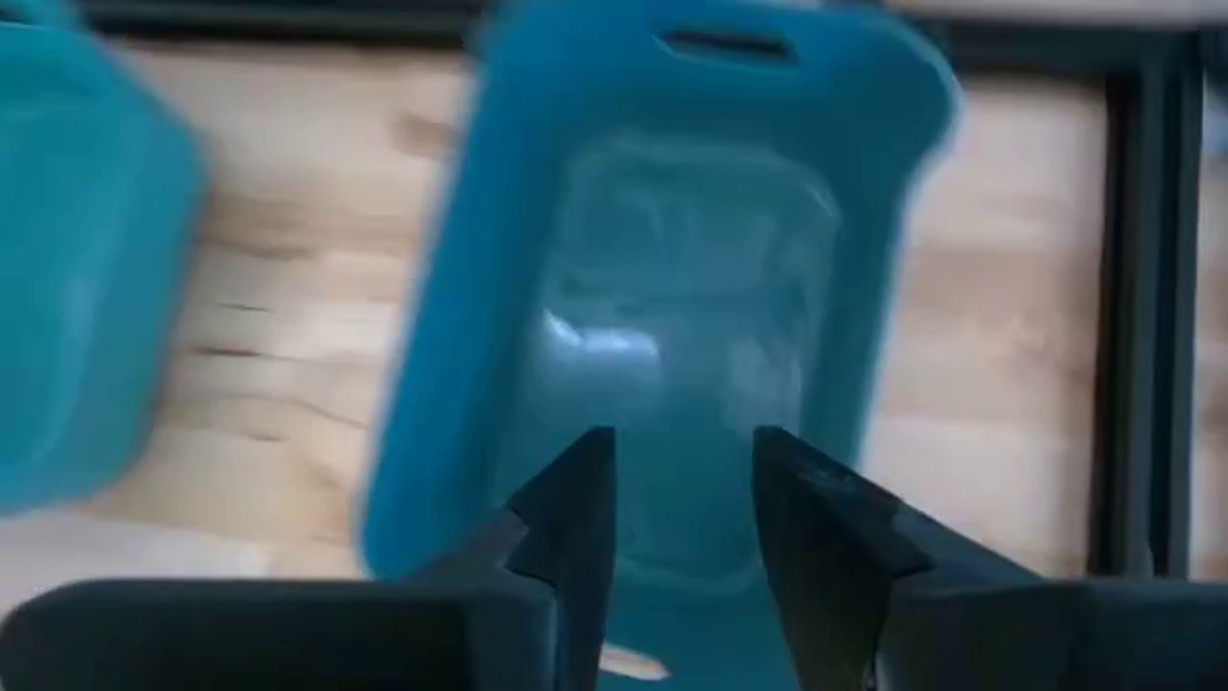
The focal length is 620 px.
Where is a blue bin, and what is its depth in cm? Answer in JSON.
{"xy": [670, 288], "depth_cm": 25.1}
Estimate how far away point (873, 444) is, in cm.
23.8
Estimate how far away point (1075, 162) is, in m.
0.24
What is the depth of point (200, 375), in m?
0.28
